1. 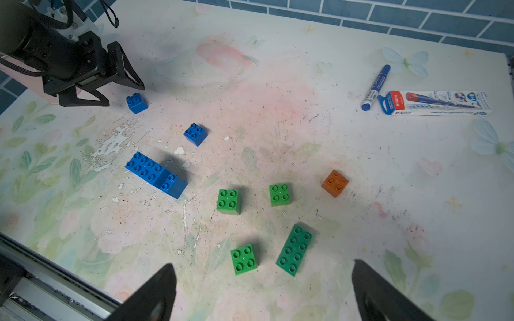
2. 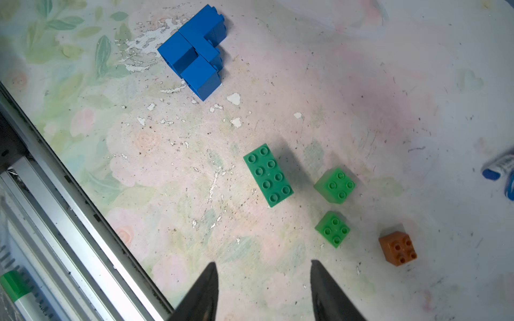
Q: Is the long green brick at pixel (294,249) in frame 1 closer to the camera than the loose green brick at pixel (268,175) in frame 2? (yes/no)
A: No
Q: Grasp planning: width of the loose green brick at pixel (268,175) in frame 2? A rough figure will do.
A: 32 millimetres
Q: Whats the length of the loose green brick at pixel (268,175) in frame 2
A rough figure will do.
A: 63 millimetres
